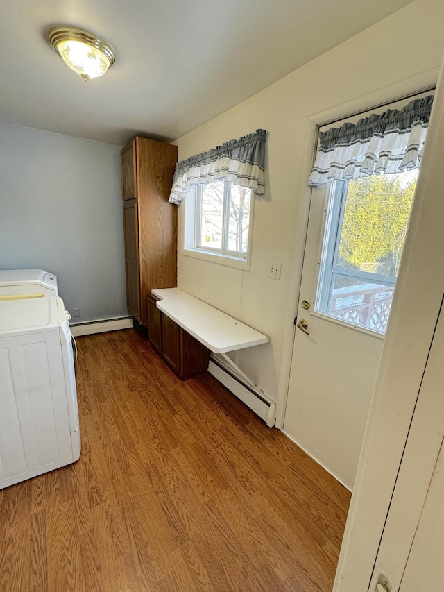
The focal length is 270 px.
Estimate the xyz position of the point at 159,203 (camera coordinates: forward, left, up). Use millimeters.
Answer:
(2904, 688, 1018)

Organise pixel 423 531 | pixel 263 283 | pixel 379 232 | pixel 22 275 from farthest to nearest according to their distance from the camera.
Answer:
pixel 22 275
pixel 263 283
pixel 379 232
pixel 423 531

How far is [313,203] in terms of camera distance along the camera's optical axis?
5.15 feet

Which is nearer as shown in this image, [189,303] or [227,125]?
[227,125]

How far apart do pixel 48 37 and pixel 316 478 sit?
2.86 metres

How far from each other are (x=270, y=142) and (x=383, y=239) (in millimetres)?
1004

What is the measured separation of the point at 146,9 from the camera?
3.91ft

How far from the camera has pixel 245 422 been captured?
2.04m

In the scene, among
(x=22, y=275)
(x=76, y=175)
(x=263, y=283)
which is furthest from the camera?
(x=76, y=175)

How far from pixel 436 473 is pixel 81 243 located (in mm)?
3624

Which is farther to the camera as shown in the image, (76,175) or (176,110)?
(76,175)

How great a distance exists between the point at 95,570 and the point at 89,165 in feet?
11.5

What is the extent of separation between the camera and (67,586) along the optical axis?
42.1 inches

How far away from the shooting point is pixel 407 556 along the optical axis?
473mm

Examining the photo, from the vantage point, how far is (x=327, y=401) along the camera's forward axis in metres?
1.61

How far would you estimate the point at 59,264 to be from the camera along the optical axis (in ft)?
10.4

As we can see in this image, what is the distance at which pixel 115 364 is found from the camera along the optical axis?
277 centimetres

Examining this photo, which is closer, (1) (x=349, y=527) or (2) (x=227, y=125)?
(1) (x=349, y=527)

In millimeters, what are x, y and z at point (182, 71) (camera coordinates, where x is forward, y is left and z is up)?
(1624, 244, 1377)

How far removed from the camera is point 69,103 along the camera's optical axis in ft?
7.11

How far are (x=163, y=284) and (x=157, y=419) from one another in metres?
1.59

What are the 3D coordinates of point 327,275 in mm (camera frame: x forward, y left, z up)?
(1560, -618, 122)

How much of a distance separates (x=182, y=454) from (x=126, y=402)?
0.73 m
